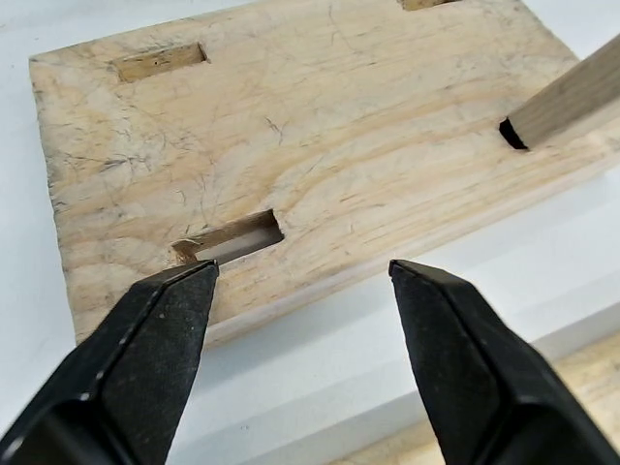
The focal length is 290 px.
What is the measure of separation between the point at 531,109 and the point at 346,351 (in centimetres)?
11.9

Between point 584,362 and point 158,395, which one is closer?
point 158,395

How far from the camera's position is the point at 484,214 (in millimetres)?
113

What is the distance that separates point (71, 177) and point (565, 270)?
0.698 feet

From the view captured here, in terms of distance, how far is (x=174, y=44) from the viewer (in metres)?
0.135

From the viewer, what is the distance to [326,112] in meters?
0.125

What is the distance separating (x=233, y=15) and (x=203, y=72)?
3.9 cm

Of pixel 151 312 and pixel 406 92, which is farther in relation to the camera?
pixel 406 92

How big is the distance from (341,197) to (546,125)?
0.082 metres

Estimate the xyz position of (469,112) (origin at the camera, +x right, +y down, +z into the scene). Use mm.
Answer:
(71, -60, 128)

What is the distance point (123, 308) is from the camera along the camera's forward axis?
0.065m

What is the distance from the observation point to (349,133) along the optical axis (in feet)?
0.402

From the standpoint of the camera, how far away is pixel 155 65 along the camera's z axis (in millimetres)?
136

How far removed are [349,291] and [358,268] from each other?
27 mm

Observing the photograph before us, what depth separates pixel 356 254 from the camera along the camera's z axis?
0.347 ft

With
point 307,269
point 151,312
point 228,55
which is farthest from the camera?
point 228,55

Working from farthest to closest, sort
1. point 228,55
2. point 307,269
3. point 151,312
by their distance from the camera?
point 228,55 > point 307,269 > point 151,312

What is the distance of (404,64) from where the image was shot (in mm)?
137

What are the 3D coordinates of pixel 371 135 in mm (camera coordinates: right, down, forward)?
(27, -48, 123)

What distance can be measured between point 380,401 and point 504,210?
0.291ft

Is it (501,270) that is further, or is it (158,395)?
(501,270)

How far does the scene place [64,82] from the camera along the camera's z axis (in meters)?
0.128

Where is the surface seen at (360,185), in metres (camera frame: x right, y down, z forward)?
(0.021, -0.026, 0.115)
